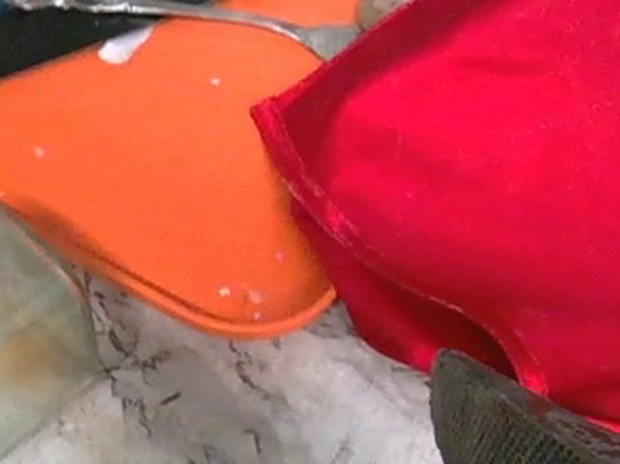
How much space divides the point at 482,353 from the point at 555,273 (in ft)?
0.139

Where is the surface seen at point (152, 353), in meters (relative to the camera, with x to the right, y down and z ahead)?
(-0.049, 0.038, 0.251)

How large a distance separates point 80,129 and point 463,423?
21.5cm

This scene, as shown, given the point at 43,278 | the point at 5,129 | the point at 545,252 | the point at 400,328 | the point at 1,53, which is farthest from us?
the point at 1,53

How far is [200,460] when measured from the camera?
0.231m

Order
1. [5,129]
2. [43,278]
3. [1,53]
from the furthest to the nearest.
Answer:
1. [1,53]
2. [5,129]
3. [43,278]

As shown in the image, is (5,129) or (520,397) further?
(5,129)

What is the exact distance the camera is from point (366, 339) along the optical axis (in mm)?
255

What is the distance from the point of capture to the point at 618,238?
27.1cm

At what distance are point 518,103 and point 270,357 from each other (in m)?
0.114

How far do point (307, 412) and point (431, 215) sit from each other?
0.075m

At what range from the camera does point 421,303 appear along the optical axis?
0.823ft

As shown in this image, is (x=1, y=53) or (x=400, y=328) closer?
(x=400, y=328)

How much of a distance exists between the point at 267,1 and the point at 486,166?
14.6 centimetres

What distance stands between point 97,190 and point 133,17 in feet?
0.320

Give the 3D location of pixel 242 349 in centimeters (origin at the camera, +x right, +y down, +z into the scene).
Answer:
(-2.1, 3.7, 25.7)

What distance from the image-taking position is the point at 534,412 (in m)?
0.112

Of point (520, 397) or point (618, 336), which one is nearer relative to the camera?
point (520, 397)

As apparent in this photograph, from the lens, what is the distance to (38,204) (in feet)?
0.917

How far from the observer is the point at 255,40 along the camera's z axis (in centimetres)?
35.0

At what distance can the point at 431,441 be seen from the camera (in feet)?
0.807

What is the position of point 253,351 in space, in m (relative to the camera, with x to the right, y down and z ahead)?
(-0.018, 0.038, 0.257)

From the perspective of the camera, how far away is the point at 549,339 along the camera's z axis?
0.799ft
